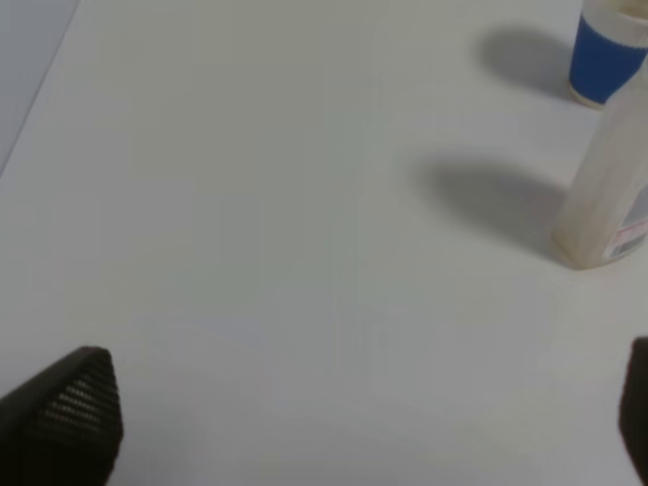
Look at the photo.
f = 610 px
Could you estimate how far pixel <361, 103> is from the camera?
approx. 19.4 in
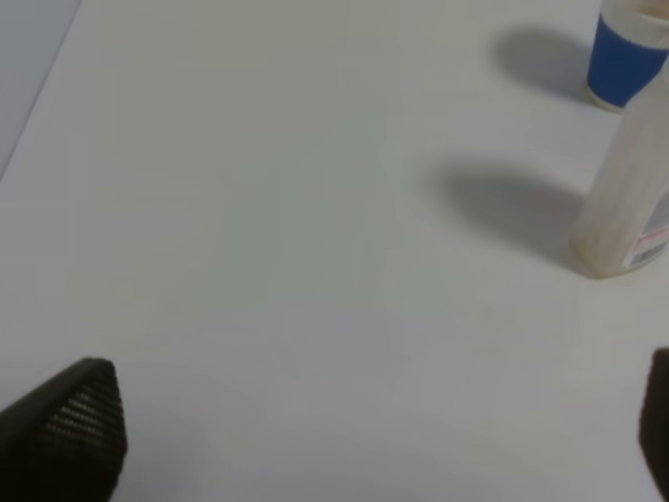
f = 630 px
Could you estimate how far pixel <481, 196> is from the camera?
approx. 17.1 in
